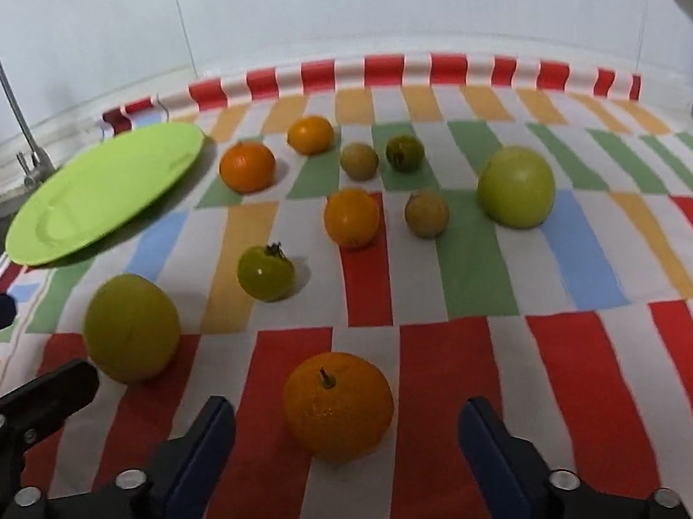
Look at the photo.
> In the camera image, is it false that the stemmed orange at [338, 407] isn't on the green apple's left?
yes
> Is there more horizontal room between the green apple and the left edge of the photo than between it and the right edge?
yes
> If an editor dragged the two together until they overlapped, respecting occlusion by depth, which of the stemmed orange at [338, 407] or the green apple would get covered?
the green apple
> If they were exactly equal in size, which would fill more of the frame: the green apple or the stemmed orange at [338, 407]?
the stemmed orange
